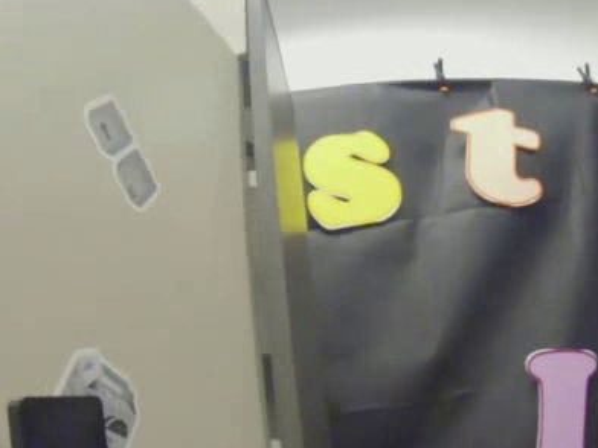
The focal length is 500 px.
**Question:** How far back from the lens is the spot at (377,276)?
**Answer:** Approx. 86.7 centimetres.

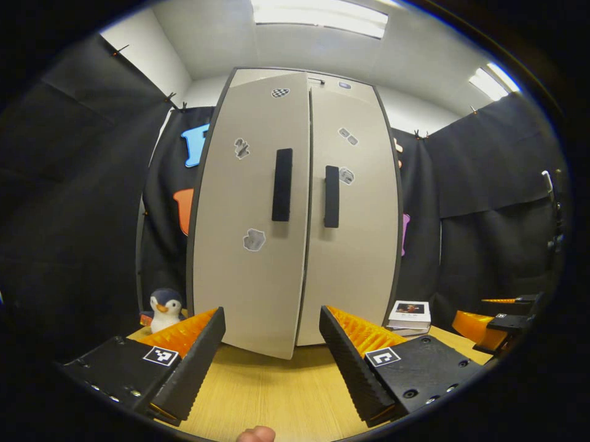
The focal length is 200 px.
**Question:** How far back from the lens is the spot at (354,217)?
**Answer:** Approx. 39.4 centimetres.

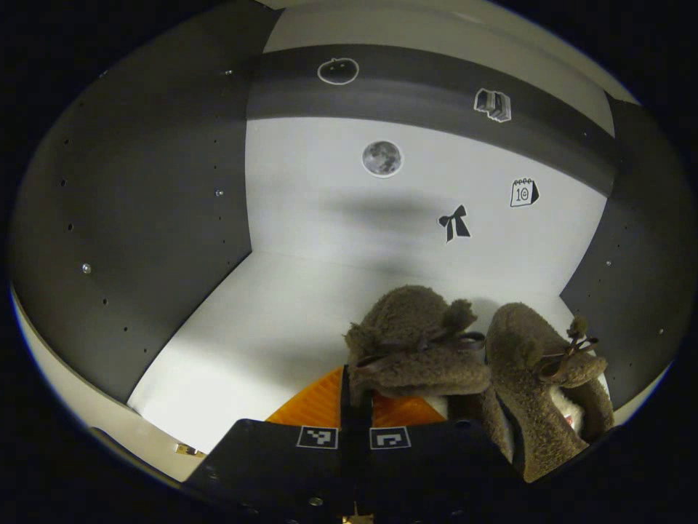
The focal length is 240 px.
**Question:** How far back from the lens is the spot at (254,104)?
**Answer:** Approx. 19.0 centimetres.

